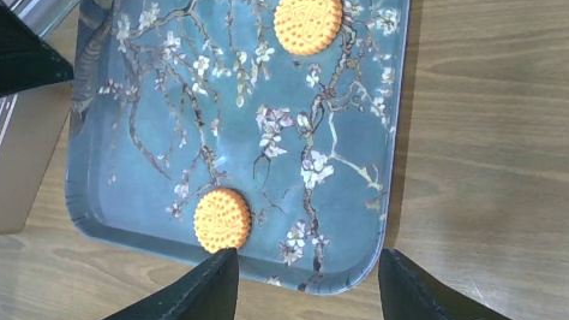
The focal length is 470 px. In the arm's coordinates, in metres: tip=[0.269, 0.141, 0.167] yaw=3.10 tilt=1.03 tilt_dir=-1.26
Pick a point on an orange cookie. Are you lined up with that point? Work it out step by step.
Orange cookie: pixel (310, 11)
Where the gripper would land if it went straight down: (434, 229)
Offset right in the image ≈ -0.073 m
Offset up in the image ≈ 0.141 m
Image right, in the arm's axes = (cos(yaw), sin(yaw)) = (cos(3.10), sin(3.10)) = (-0.999, 0.042)
Image up, in the arm's axes = (-sin(yaw), cos(yaw)) = (-0.042, -0.999)
Move = offset right × image right + offset up × image up = -0.073 × (-0.999, 0.042) + 0.141 × (-0.042, -0.999) = (0.067, -0.144) m
New position = tip + move = (0.269, 0.141) + (0.067, -0.144) = (0.336, -0.003) m
Length of the move = √(0.067² + (-0.144)²) = 0.159 m
Lined up (within 0.02 m)? 0.159 ≥ 0.02, so no
